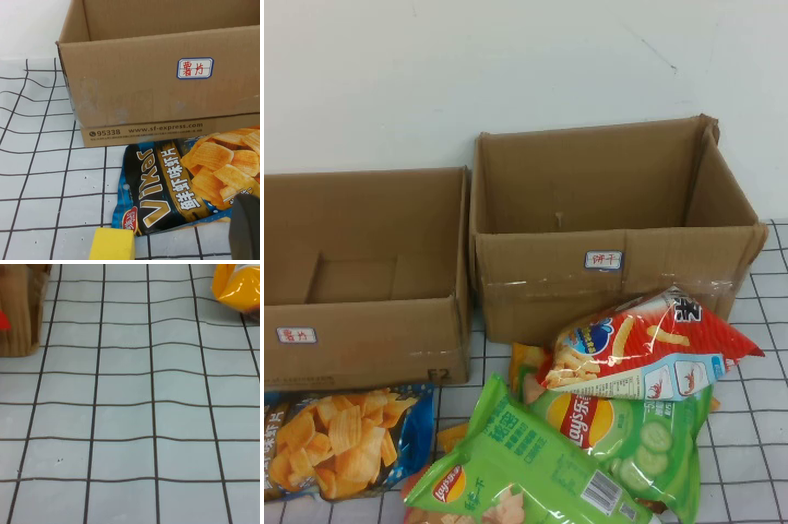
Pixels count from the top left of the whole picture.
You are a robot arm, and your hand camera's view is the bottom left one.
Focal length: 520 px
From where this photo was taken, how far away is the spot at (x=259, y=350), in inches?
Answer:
Estimated at 20.3 in.
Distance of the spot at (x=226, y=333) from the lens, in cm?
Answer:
Approximately 53.5 cm.
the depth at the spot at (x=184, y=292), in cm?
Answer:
Roughly 59.0 cm from the viewpoint.
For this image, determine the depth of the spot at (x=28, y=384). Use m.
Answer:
Roughly 0.462 m.
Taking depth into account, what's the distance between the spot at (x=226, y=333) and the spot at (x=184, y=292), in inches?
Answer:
I get 3.3 in.
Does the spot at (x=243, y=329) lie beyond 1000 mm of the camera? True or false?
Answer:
false
